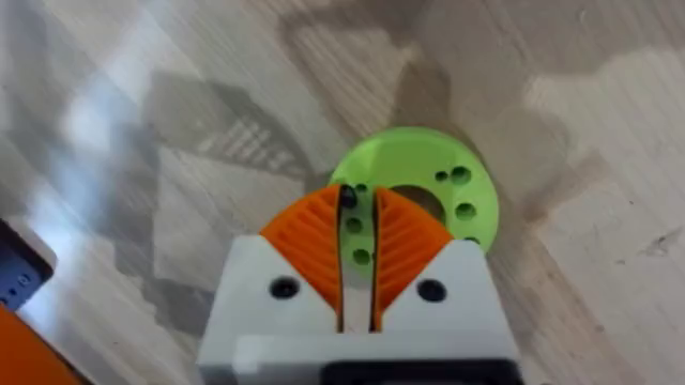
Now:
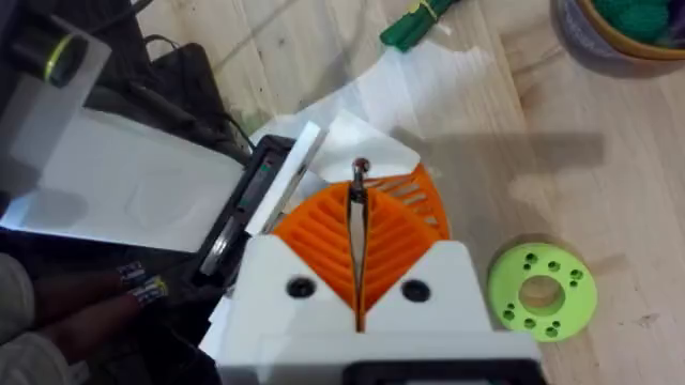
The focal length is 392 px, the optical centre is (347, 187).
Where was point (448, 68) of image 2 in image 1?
out of view
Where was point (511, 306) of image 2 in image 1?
hidden
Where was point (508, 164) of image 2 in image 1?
[355, 67]
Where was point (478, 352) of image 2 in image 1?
on the gripper
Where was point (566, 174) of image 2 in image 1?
[456, 49]
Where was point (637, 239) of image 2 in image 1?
[611, 119]
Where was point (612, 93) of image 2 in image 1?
out of view
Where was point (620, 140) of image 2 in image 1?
out of view
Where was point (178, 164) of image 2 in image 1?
out of view
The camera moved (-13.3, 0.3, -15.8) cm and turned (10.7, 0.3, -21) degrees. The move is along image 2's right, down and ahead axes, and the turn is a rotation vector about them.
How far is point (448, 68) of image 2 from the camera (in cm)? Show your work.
In image 1: out of view, so can't triangulate
Depth ≈ 37.1 cm
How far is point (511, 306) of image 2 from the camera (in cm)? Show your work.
In image 1: hidden, so can't triangulate
Depth ≈ 35.8 cm
